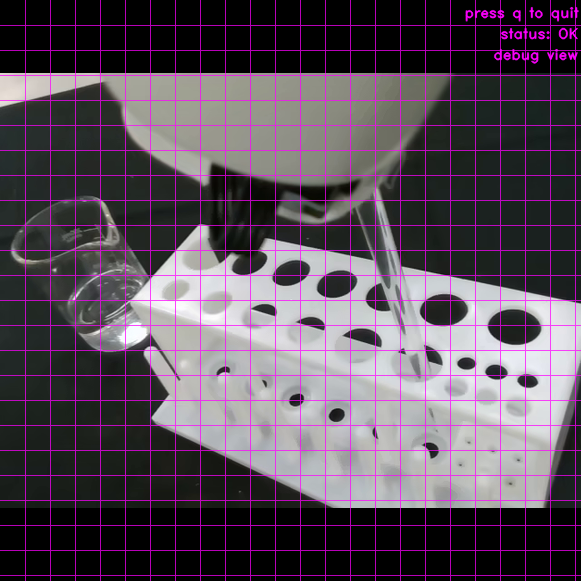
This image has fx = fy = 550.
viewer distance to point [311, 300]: 11 inches
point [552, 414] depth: 8 inches
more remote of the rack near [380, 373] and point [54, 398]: point [54, 398]
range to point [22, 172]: 26 inches
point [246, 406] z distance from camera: 12 inches
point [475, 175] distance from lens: 18 inches
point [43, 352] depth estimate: 17 inches
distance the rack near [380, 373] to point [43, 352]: 12 inches
